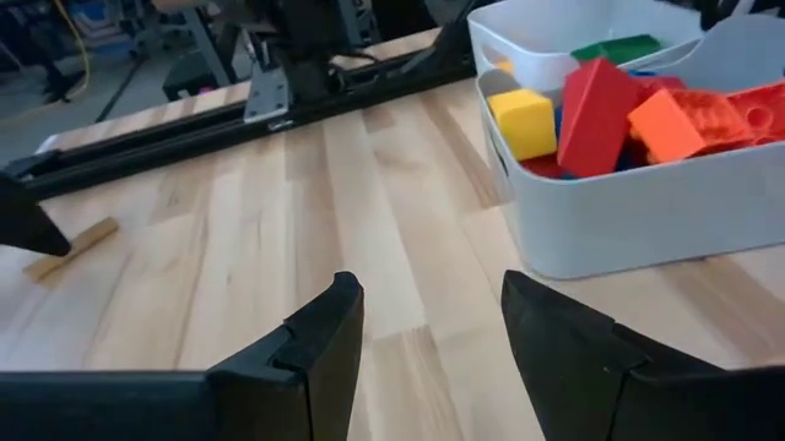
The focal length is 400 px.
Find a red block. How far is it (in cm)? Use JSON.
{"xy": [601, 90], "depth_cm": 19.4}
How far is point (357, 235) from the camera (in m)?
0.300
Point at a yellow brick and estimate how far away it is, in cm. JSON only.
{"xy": [521, 108], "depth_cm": 22.3}
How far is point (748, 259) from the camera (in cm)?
22.4
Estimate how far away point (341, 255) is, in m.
0.289
